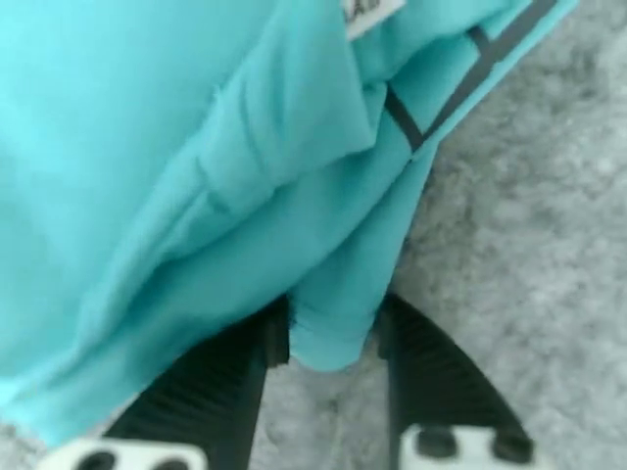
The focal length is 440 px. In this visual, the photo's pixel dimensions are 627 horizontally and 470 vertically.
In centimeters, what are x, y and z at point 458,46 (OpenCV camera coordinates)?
(3.1, -4.1, 9.6)

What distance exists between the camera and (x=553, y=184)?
0.112 metres

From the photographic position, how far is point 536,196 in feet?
0.370

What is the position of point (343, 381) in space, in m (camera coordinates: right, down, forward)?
(0.009, 0.042, 0.128)

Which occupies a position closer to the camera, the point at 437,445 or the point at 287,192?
the point at 437,445

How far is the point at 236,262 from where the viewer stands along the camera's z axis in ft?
0.365

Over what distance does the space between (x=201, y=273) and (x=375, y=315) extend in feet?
0.154

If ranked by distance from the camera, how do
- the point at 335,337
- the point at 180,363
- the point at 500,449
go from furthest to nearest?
the point at 335,337
the point at 180,363
the point at 500,449

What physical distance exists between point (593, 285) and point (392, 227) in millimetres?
58

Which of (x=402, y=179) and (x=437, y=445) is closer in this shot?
(x=437, y=445)

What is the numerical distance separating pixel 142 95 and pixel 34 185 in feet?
0.116

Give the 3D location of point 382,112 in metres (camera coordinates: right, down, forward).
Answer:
(0.016, -0.028, 0.100)

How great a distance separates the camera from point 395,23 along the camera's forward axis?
0.094m

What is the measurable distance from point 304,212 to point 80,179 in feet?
0.178

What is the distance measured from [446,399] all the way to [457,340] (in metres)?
0.041

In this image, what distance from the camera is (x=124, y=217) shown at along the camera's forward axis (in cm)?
10.9

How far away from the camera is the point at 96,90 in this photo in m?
0.101

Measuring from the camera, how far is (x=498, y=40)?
95 millimetres

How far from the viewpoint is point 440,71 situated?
0.319ft

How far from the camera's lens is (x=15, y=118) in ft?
0.339

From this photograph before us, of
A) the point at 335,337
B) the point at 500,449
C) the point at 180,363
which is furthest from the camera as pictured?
the point at 335,337

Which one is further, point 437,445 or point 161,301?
point 161,301

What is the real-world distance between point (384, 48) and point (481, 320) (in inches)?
3.00
